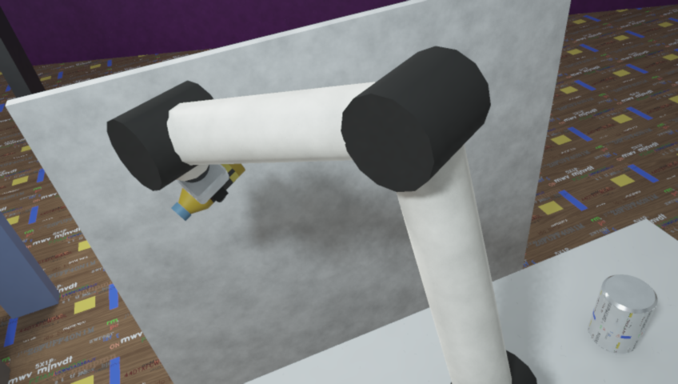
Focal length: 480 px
Relative to the camera, is the can @ (621, 313) nearer than the spot at (49, 322)? Return JSON.

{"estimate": true}

State how much farther from the camera the spot at (235, 351) is than the spot at (301, 181). I need it in metres. Return JSON.

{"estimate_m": 0.223}

So how far away from us is the spot at (614, 310) in this picture? I need it in metres. Return JSON.

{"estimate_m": 0.716}

